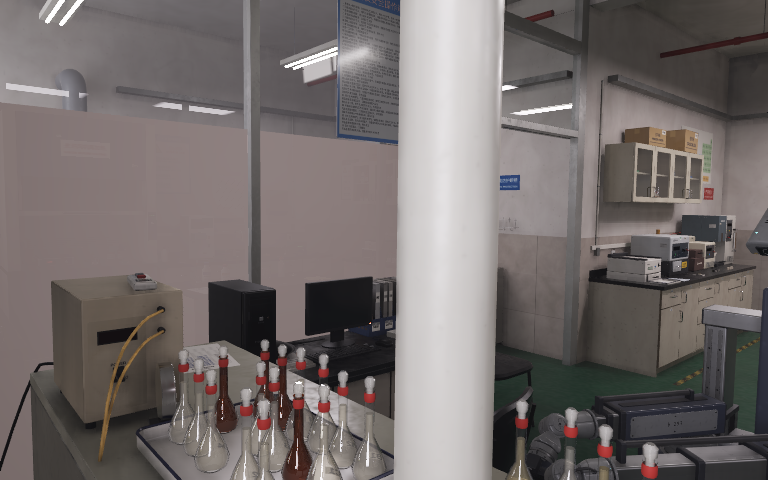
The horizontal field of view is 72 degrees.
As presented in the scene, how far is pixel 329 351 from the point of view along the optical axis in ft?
8.811

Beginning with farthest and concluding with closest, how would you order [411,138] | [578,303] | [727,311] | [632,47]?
[632,47] > [578,303] > [727,311] > [411,138]

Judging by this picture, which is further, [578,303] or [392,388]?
[578,303]

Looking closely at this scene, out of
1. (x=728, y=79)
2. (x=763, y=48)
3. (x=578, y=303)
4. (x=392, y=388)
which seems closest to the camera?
(x=392, y=388)

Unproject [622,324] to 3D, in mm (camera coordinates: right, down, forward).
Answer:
(2212, 784, 4908)

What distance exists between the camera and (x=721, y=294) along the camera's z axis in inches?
223.60

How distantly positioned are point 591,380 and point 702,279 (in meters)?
1.683

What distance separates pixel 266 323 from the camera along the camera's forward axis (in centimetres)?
235.3

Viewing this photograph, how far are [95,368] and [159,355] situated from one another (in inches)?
4.91

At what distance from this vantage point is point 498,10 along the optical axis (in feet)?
1.742

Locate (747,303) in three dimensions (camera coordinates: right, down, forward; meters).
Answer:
(4.341, 0.758, 6.320)

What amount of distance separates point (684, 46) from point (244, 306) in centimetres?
639.8

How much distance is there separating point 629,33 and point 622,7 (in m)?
0.278

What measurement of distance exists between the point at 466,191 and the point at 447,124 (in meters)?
0.068

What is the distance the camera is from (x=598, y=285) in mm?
5070

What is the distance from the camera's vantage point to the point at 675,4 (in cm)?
546.2

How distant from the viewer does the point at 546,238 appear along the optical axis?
5279 mm

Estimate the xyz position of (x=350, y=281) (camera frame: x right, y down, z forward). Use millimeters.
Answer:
(-183, 227, 2893)

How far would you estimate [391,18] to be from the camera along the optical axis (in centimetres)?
334.9

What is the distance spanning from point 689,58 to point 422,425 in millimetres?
7379

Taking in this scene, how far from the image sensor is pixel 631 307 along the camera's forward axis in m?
4.840

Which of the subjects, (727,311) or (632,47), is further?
(632,47)

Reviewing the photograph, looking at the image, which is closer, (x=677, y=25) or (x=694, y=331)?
(x=694, y=331)
